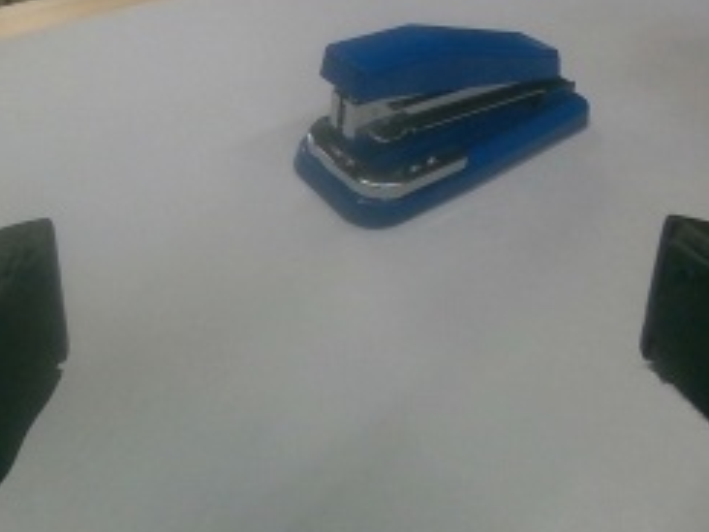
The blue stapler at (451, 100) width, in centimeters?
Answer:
roughly 6.9 cm
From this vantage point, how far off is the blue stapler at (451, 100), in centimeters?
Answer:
roughly 25.3 cm
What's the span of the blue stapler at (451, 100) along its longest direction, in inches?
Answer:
roughly 4.6 in
